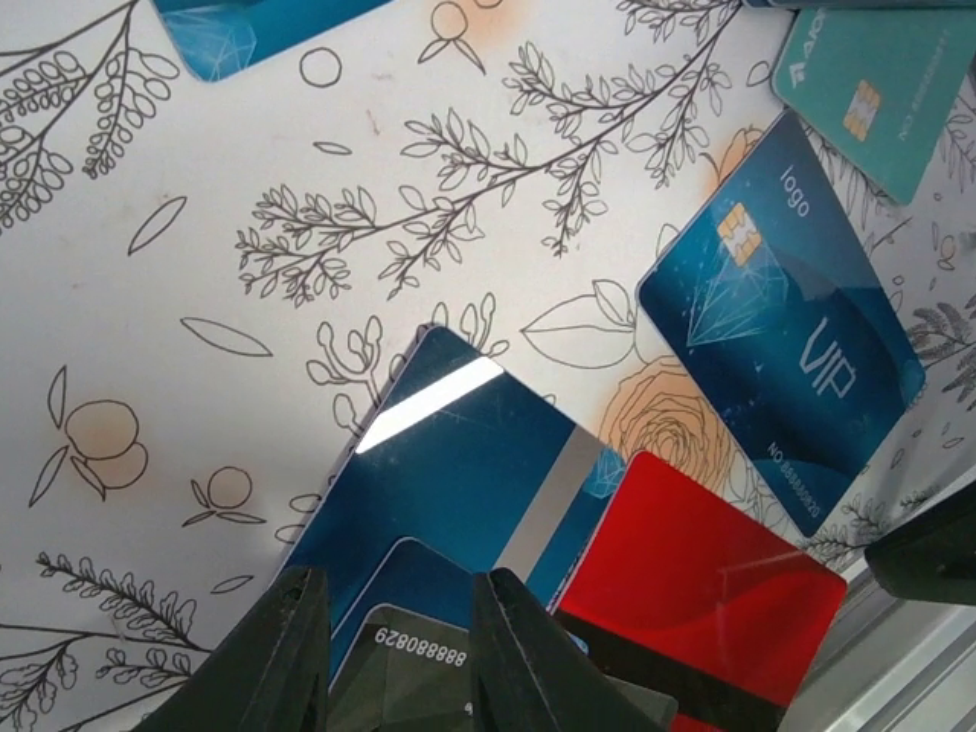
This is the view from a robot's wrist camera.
Laterally, the thin credit card located at x=761, y=296 lies away from the gripper tips by 76 millimetres right.
The gap from the gripper tips to the teal VIP card located at x=870, y=72 is around 147 millimetres.
Measured at the fingertips, my distance to the black VIP card located at x=398, y=693 is 34 millimetres.
Viewed through the wrist-mounted camera, the thin credit card located at x=761, y=296 is displaced vertically from the gripper's boresight by 26 millimetres up.
The distance between the lens and the thin credit card located at x=761, y=296 is 139 millimetres.
